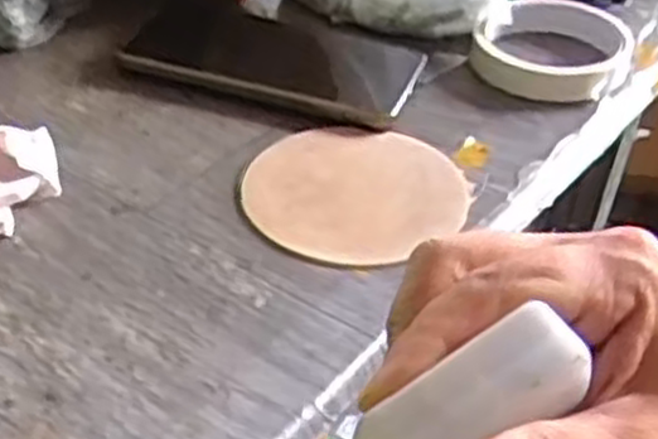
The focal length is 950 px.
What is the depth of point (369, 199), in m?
0.457
